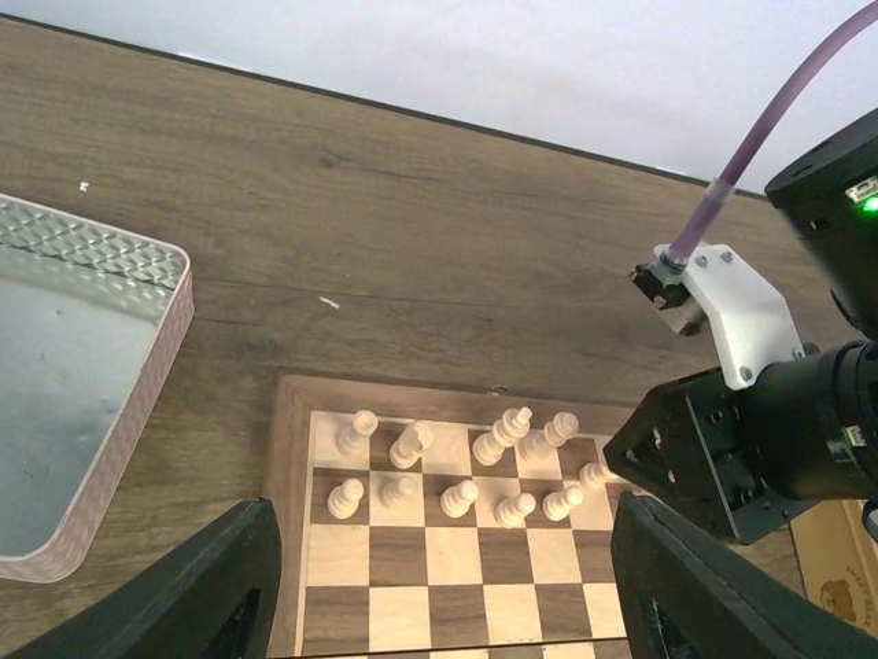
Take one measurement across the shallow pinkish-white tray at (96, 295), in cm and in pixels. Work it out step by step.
True size ≈ 16.4 cm
Opposite edges: (96, 223), (96, 530)
Size in pixels = 530 - 223 = 307 px
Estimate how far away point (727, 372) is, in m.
0.223
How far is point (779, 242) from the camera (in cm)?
64.1
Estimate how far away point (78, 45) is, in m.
0.431
